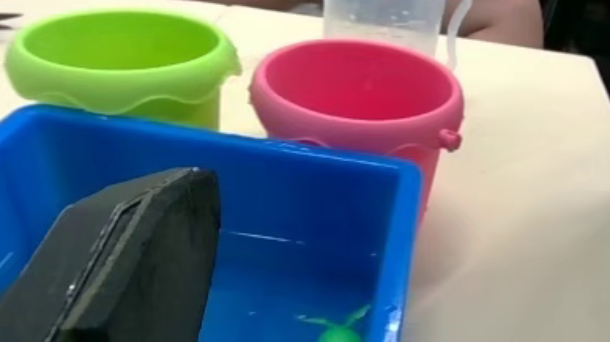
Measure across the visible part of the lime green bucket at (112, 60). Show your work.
True size ≈ 10.4 cm
Edges: (11, 46), (228, 76)
Apparent size = sqrt((228 - 11)^2 + (76 - 46)^2) = 219 px
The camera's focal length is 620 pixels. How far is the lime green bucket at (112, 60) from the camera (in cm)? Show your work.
Depth = focal length * true size / apparent size = 620 * 10.4 / 219 = 29.4 cm
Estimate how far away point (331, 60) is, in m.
0.349
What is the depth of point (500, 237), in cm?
36.8
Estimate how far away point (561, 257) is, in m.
0.358
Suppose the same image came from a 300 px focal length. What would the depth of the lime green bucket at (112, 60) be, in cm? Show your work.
Depth = focal length * true size / apparent size = 300 * 10.4 / 219 = 14.2 cm
